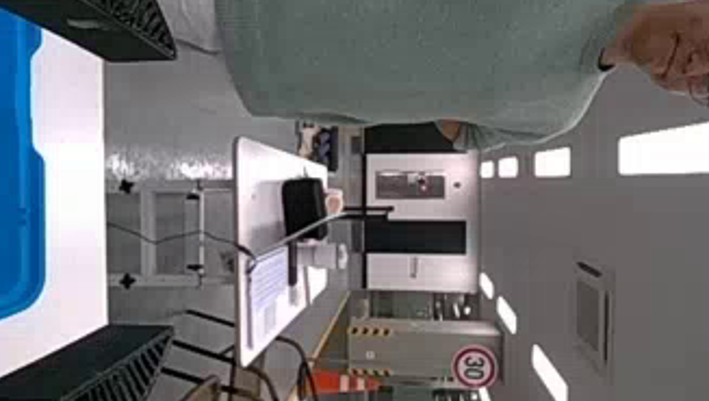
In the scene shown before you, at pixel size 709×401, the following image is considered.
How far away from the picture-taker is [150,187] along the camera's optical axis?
4.346ft

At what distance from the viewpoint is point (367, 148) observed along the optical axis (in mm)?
9024

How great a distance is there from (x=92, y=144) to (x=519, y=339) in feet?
21.814

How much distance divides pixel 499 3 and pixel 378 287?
27.992ft

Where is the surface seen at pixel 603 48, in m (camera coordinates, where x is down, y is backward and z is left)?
(-0.250, -0.769, -0.409)

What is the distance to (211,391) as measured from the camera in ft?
5.392

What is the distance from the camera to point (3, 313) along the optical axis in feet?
1.101

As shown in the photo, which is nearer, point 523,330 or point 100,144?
point 100,144

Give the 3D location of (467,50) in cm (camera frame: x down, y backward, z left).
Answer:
(-23.7, -74.1, -17.8)

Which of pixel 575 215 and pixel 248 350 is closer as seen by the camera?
pixel 248 350

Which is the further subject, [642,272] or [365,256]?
[365,256]

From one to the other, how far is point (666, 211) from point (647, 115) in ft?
2.309

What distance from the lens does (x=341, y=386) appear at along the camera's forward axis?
469.8 centimetres

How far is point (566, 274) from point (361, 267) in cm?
482.4

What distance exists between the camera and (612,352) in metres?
3.719

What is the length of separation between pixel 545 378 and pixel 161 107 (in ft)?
16.417

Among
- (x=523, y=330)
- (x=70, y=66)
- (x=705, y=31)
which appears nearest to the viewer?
(x=70, y=66)

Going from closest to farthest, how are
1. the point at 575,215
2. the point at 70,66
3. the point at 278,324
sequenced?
1. the point at 70,66
2. the point at 278,324
3. the point at 575,215

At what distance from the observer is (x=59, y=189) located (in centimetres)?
48.7

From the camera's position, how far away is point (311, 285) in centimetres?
196.6

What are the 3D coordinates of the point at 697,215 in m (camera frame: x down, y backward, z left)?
(0.087, -2.697, -1.962)

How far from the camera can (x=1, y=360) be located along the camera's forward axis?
42.1cm

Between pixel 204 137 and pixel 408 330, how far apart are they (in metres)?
5.423
